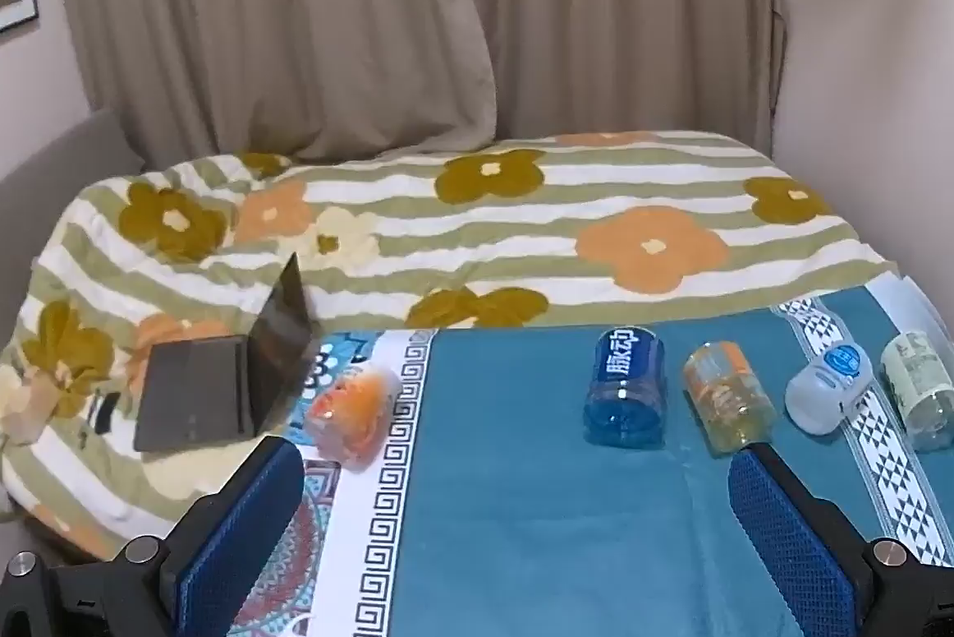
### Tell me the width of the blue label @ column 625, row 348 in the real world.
46 mm

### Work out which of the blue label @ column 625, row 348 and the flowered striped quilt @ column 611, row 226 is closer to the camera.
the blue label

